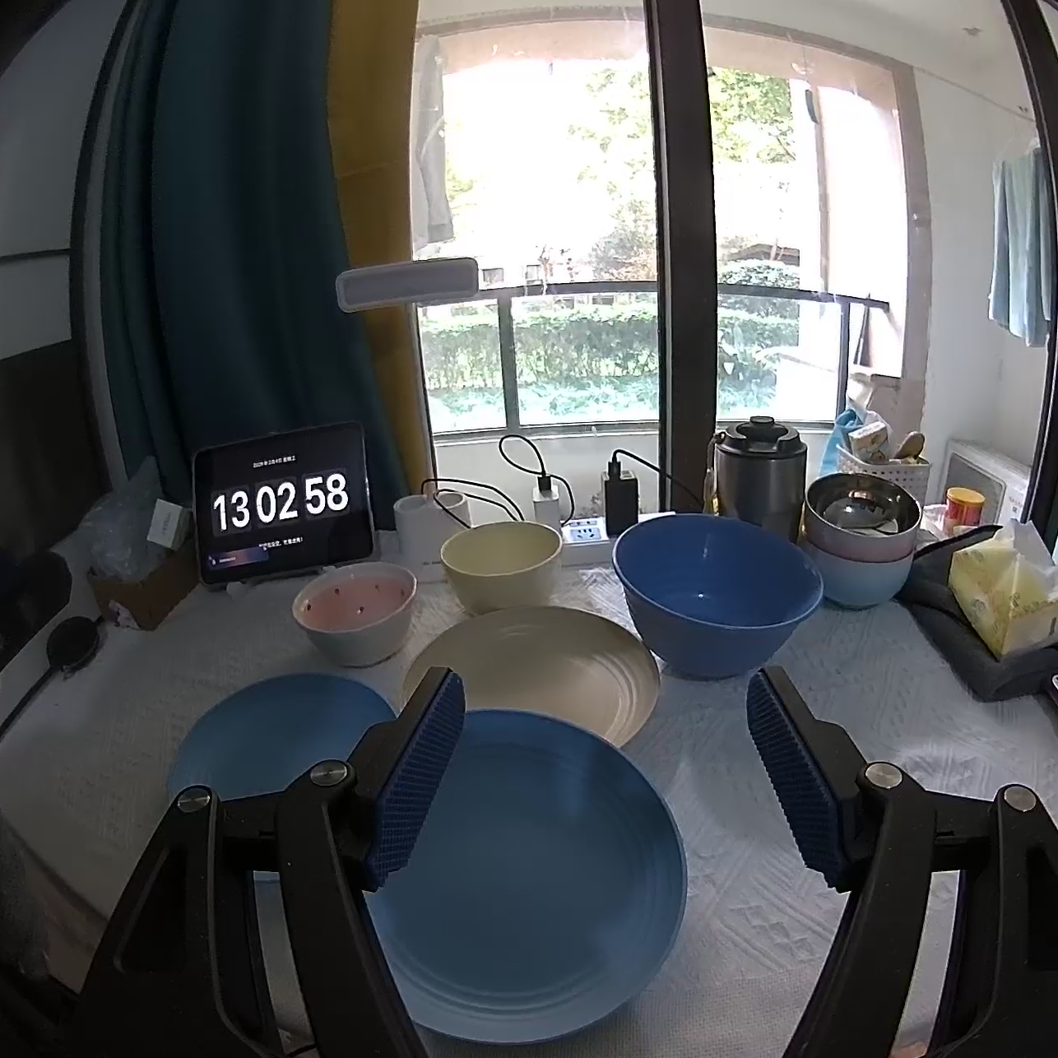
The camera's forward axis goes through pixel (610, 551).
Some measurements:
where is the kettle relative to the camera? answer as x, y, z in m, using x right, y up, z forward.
[0.140, 0.049, 0.438]
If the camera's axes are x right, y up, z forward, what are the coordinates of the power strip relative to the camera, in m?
[-0.022, 0.003, 0.592]
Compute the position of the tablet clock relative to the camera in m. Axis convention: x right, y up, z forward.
[-0.397, 0.045, 0.534]
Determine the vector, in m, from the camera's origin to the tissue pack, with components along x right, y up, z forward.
[0.342, -0.051, 0.323]
